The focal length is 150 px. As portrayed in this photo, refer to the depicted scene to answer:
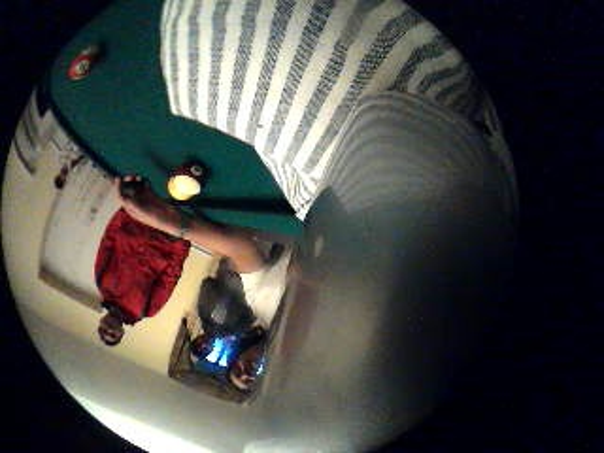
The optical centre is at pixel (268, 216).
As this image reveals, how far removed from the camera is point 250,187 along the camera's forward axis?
237 mm

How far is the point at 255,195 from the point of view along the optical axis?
24.7cm

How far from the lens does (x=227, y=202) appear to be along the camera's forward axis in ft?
0.959

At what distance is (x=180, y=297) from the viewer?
6.432ft

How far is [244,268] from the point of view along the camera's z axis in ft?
1.674

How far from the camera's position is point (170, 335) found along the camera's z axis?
1.695 metres

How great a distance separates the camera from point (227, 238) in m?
0.407

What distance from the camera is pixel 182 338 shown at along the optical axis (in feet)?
5.535

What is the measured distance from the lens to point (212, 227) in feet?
1.238

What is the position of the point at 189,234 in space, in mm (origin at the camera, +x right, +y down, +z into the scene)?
(-190, 46, 330)
